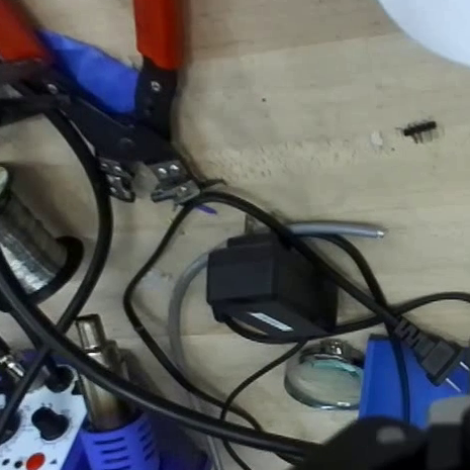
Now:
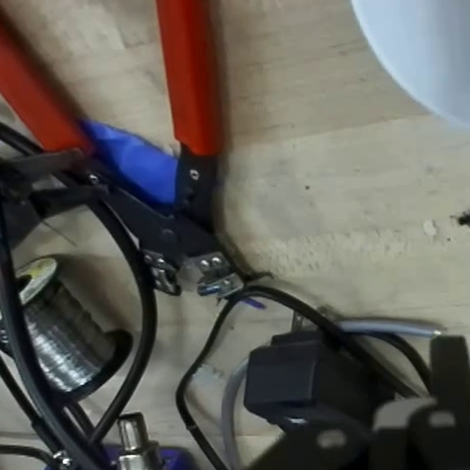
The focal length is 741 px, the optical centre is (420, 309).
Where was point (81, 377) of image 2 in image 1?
[37, 282]
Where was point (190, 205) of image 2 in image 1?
[151, 115]
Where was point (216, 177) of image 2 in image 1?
[175, 89]
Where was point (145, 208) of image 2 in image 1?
[104, 118]
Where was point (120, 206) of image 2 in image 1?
[79, 116]
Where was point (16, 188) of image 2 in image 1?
out of view
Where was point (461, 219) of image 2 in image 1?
[406, 131]
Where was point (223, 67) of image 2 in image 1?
out of view
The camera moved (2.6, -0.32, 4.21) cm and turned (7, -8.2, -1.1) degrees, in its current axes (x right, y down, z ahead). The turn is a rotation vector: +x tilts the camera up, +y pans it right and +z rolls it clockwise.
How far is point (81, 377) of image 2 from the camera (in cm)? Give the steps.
In image 1: (37, 282)
Lens distortion: small
Without the rotation = (37, 282) rotated by (-7, 8.2, 1.1) degrees = (162, 366)
Disparity in x = 162 - 81 = 81 px
Pixels from centre = 162 - 420 = -258 px
Depth = (focal length * move right - pixels from centre * move ahead) / disparity = (741 * 2.6 - (-258) * 4.21) / 81 = (1926.6 - (-1086.18)) / 81 = 3012.78 / 81 = 37.2 cm
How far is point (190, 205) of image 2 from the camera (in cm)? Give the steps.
In image 1: (151, 115)
Lens distortion: small
Without the rotation = (151, 115) rotated by (-7, 8.2, 1.1) degrees = (273, 211)
Disparity in x = 273 - 190 = 83 px
Pixels from centre = 273 - 420 = -147 px
Depth = (focal length * move right - pixels from centre * move ahead) / disparity = (741 * 2.6 - (-147) * 4.21) / 83 = (1926.6 - (-618.87)) / 83 = 2545.47 / 83 = 30.7 cm
